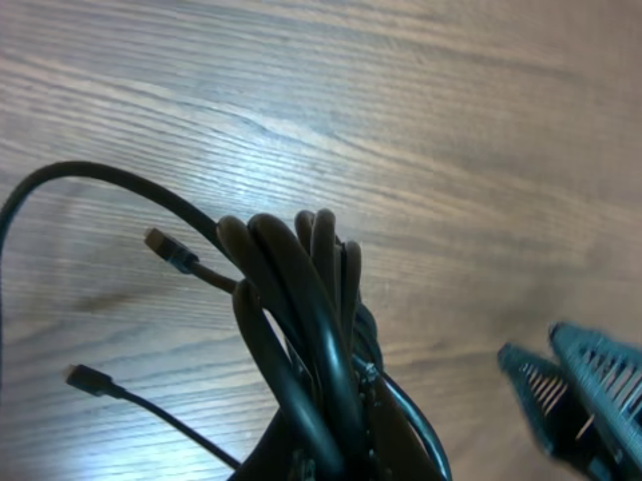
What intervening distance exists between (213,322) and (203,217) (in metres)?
0.08

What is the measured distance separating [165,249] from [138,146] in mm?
72

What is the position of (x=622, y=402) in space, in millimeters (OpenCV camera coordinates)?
(161, 87, 220)

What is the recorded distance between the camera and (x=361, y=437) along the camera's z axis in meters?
0.07

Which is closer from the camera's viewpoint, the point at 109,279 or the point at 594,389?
the point at 594,389

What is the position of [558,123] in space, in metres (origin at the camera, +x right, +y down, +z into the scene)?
(0.238, -0.117, 0.418)

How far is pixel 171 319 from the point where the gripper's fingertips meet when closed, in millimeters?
250

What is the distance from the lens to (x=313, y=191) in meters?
0.34

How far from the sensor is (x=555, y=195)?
425 millimetres

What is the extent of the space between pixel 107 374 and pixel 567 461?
32.3 cm

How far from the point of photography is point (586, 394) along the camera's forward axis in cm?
22.0

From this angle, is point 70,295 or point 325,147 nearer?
point 70,295

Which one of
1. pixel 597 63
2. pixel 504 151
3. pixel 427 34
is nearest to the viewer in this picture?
pixel 427 34

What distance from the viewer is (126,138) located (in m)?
0.30

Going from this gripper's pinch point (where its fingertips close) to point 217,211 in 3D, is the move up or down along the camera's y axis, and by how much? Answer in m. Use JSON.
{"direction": "up", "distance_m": 0.055}

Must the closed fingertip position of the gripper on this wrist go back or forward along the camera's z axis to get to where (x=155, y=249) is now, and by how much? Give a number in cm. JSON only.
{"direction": "forward", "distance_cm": 21.0}

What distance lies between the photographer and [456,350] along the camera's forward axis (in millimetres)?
401

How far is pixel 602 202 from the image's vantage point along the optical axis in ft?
1.47

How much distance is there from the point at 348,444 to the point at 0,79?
0.31m

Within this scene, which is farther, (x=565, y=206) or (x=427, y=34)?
(x=565, y=206)

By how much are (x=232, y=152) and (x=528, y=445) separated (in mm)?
416

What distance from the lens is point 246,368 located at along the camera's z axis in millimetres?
338

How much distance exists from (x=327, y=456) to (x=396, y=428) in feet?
0.04

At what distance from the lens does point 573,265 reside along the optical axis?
440 mm

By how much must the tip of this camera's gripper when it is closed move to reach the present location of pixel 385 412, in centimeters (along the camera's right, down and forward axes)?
(0.6, -0.5, -2.3)

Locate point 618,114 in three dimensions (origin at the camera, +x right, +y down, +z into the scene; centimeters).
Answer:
(32.0, -13.6, 44.4)

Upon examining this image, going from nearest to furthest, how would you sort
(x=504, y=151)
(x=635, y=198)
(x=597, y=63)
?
(x=504, y=151) < (x=597, y=63) < (x=635, y=198)
